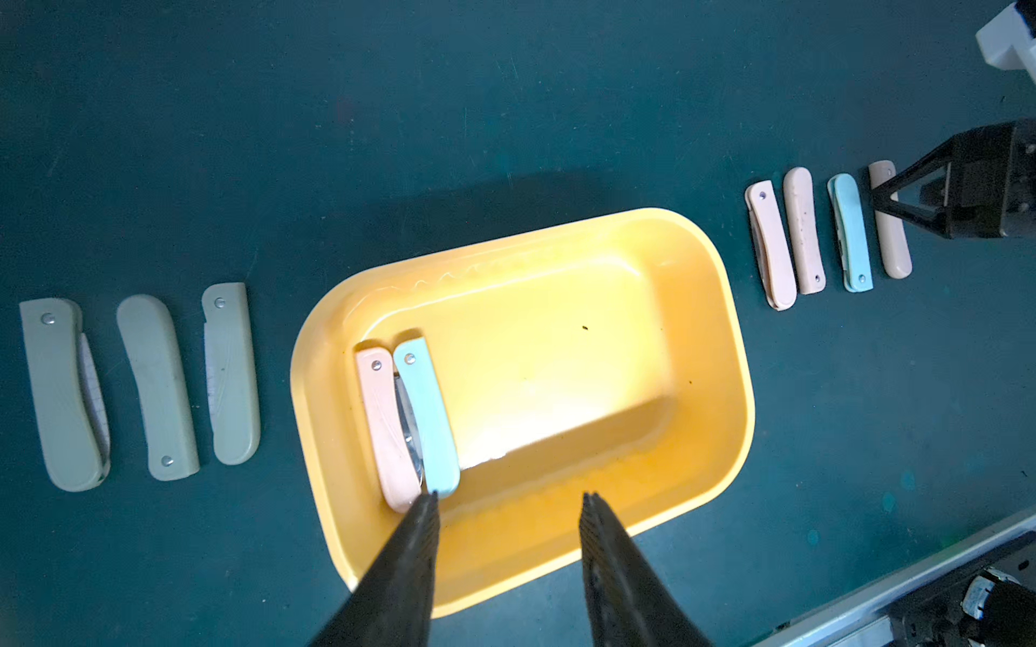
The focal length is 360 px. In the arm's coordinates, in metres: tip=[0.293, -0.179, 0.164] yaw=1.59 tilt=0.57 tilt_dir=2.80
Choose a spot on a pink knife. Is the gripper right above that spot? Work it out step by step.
Pink knife: at (386, 426)
Spot straight below the gripper: (465, 410)
Offset right in the picture ≈ -0.049 m
Offset up in the picture ≈ -0.006 m
Picture right, in the arm's axes = (cos(yaw), sin(yaw)) = (cos(1.59), sin(1.59)) = (-0.019, 1.000)
Picture up, in the arm's axes = (-sin(yaw), cos(yaw)) = (-1.000, -0.019)
Move = offset right × picture right + offset up × picture up = -0.049 × (-0.019, 1.000) + (-0.006) × (-1.000, -0.019) = (0.007, -0.049) m
Target = tip + move = (0.293, -0.179) + (0.007, -0.049) = (0.300, -0.228) m
Distance to move = √(0.007² + (-0.049)²) = 0.049 m
Lined up (within 0.02 m)? 0.049 ≥ 0.02, so no
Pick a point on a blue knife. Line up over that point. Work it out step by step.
Blue knife: at (427, 419)
Spot straight below the gripper: (465, 410)
Offset right in the picture ≈ -0.025 m
Offset up in the picture ≈ -0.004 m
Picture right, in the arm's axes = (cos(yaw), sin(yaw)) = (cos(1.59), sin(1.59)) = (-0.019, 1.000)
Picture up, in the arm's axes = (-sin(yaw), cos(yaw)) = (-1.000, -0.019)
Move = offset right × picture right + offset up × picture up = -0.025 × (-0.019, 1.000) + (-0.004) × (-1.000, -0.019) = (0.004, -0.025) m
Target = tip + move = (0.293, -0.179) + (0.004, -0.025) = (0.297, -0.204) m
Distance to move = √(0.004² + (-0.025)²) = 0.025 m
Lined up before moving (within 0.02 m)? 0.025 ≥ 0.02, so no
